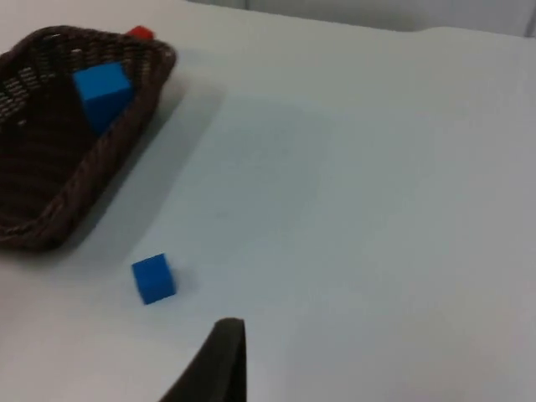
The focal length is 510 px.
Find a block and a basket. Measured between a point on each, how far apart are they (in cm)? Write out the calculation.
Block: at (153, 276), depth ≈ 42.5 cm
Basket: at (59, 167), depth ≈ 54.9 cm
Difference in the image plane ≈ 16.4 cm
Depth difference = 54.9 - 42.5 = 12.4 cm
Straight-line distance = sqrt(difference in the image plane^2 + depth difference^2) = sqrt(16.4^2 + 12.4^2) = 20.6 cm
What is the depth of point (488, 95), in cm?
61.0
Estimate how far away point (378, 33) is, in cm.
70.8
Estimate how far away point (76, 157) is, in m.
0.56
